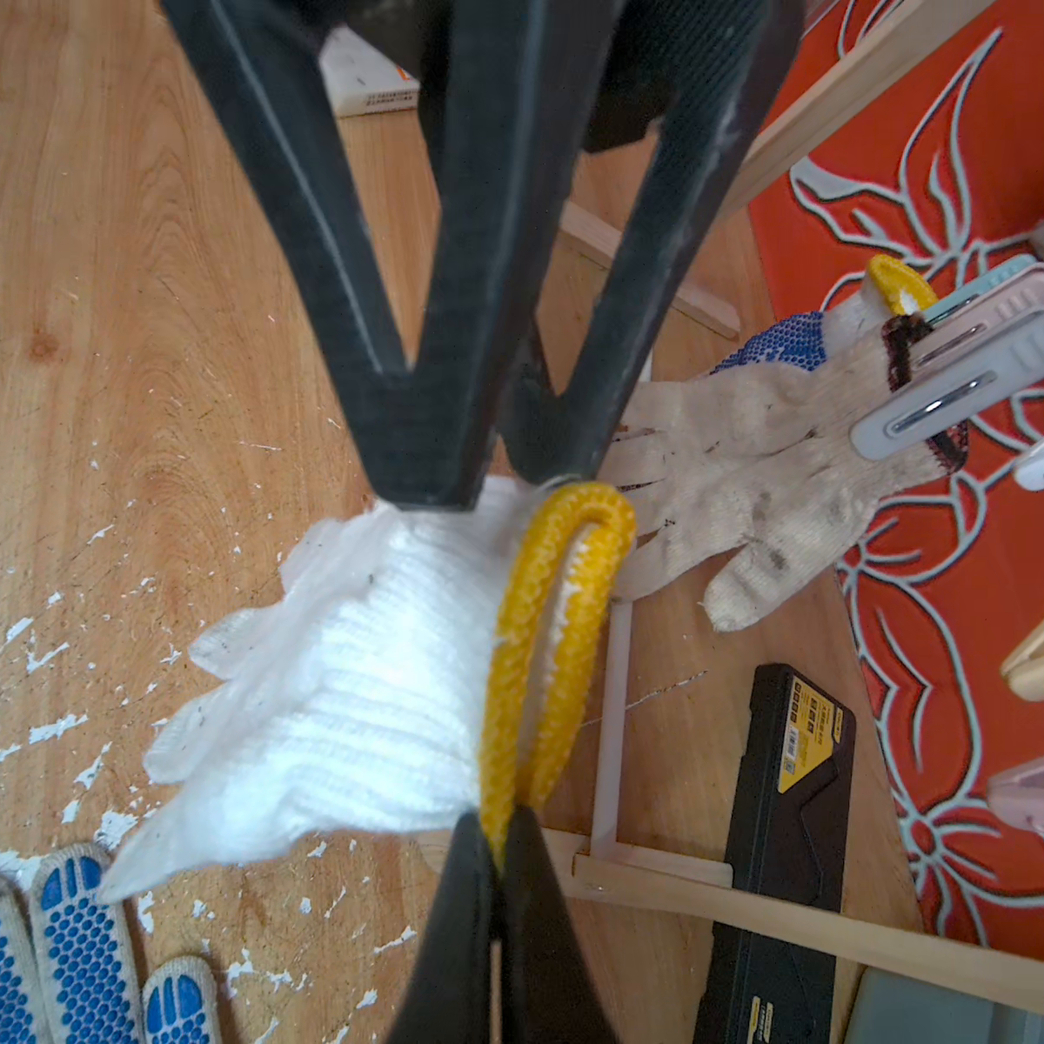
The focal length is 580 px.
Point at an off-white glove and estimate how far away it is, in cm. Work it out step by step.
Pixel: (737, 465)
Edge pixels: (716, 372), (809, 580)
Span in the image = √((809 − 716)² + (580 − 372)²) = 228 px
Physical span ≈ 11.7 cm
Distance = focal length × physical span ÷ span in the image = 580 × 11.7 ÷ 228 = 29.8 cm
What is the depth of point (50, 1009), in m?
0.219
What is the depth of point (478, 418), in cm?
7.0
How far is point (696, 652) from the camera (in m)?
0.430
